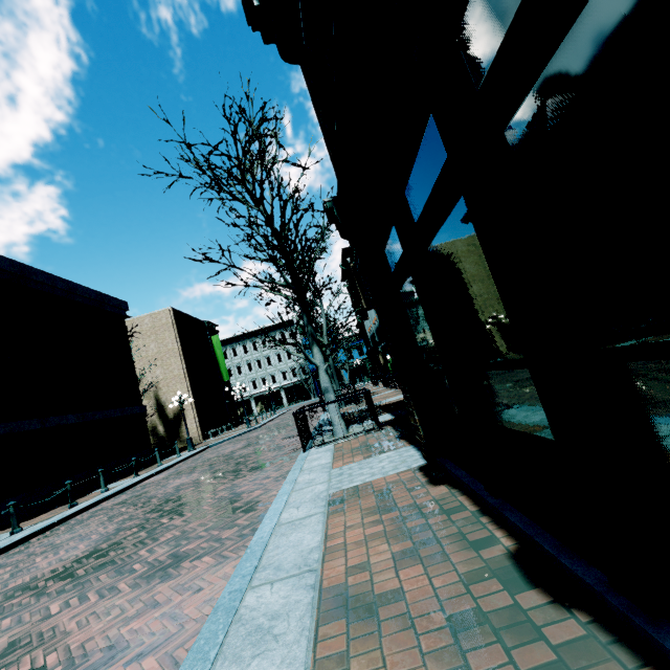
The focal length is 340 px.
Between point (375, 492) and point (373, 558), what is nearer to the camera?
point (373, 558)

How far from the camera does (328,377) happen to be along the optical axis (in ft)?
31.0

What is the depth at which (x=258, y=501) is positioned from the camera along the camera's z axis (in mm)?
5848

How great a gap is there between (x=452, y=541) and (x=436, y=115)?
306cm

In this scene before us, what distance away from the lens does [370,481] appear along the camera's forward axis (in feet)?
15.7

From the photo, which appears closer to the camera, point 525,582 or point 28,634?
point 525,582

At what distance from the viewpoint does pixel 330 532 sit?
3496 millimetres

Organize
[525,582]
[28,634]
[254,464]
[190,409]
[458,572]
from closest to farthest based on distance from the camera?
[525,582]
[458,572]
[28,634]
[254,464]
[190,409]

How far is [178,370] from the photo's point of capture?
28.3 meters

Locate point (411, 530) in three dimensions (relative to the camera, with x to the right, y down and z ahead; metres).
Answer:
(0.70, 1.77, 3.04)

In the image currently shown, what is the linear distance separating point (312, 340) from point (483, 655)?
8250mm

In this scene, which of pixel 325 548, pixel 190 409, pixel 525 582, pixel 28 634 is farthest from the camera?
pixel 190 409

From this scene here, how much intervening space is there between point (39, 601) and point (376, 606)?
4.91m

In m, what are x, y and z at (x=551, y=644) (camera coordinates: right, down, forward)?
(1.03, 1.48, 1.60)

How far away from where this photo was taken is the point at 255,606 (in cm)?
255

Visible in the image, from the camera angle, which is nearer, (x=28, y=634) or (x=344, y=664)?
(x=344, y=664)

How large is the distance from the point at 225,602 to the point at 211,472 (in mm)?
8742

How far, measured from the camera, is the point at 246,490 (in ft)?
22.7

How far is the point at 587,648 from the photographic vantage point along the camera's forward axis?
153 cm

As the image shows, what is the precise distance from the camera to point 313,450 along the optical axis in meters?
8.30

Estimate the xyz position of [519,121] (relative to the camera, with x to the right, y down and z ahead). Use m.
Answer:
(0.86, -1.00, 1.57)

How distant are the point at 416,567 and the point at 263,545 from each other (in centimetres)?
183

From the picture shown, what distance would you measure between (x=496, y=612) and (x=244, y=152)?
32.8ft
